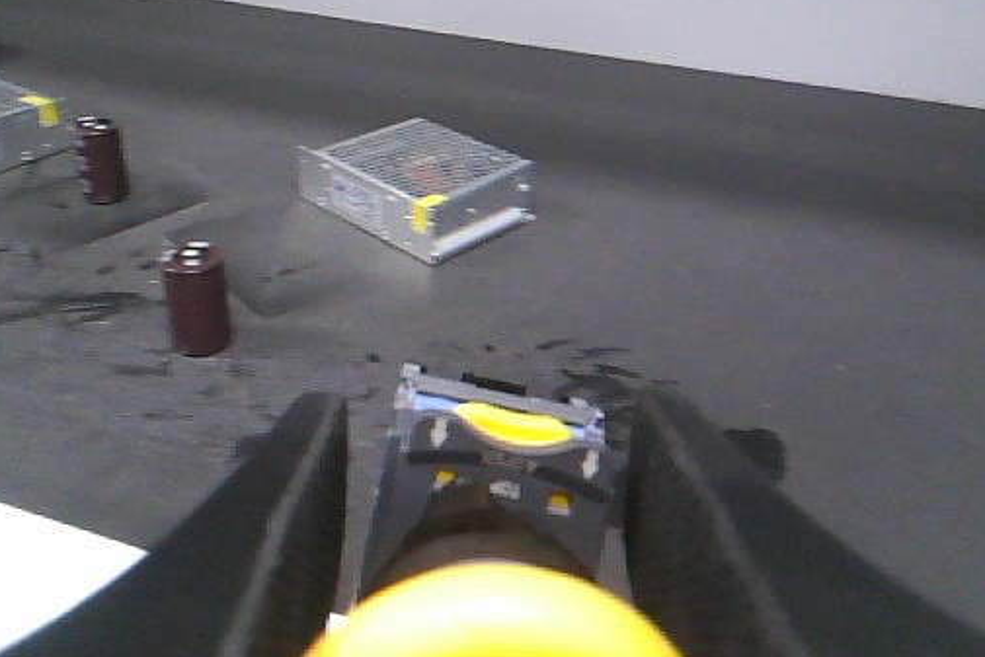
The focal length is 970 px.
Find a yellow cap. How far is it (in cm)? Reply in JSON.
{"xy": [474, 642], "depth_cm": 6.8}
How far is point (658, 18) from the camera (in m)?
0.95
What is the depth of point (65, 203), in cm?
63.3
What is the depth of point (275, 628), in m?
0.07
